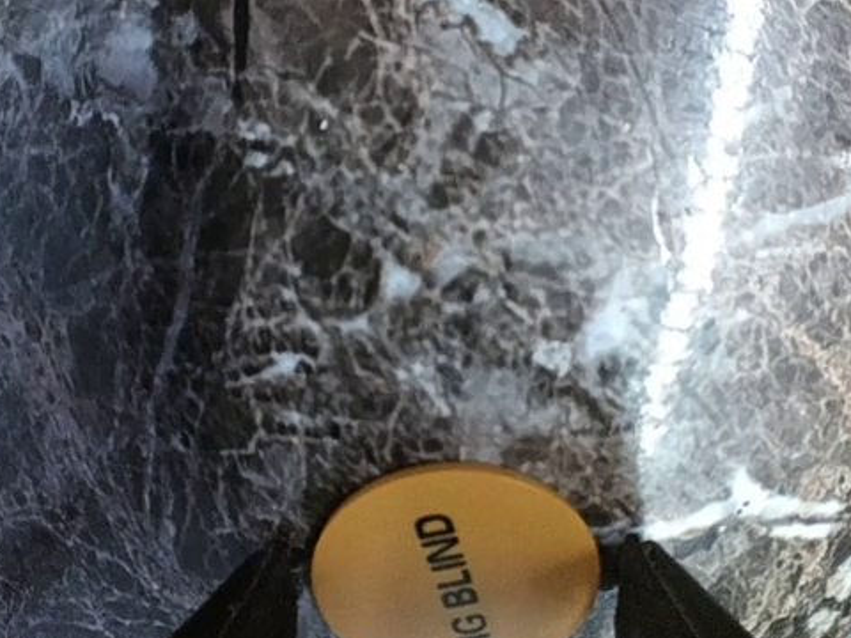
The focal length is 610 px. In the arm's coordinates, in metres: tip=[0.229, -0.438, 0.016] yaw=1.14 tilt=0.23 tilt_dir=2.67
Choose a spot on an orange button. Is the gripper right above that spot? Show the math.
Orange button: at (454, 571)
Going straight down, the gripper lands at: (456, 578)
Gap right in the image ~ 0.000 m
Gap up in the image ~ 0.003 m
Image right, in the arm's axes = (cos(yaw), sin(yaw)) = (cos(1.14), sin(1.14)) = (0.418, 0.909)
Image up, in the arm's axes = (-sin(yaw), cos(yaw)) = (-0.909, 0.418)
Move = gap right * image right + gap up * image up = 0.000 * (0.418, 0.909) + 0.003 * (-0.909, 0.418) = (-0.003, 0.001) m
New position = tip + move = (0.229, -0.438) + (-0.003, 0.001) = (0.226, -0.437) m
Length of the move = sqrt((-0.003)**2 + 0.001**2) = 0.003 m
Lined up (within 0.02 m)? 0.003 < 0.02, so yes
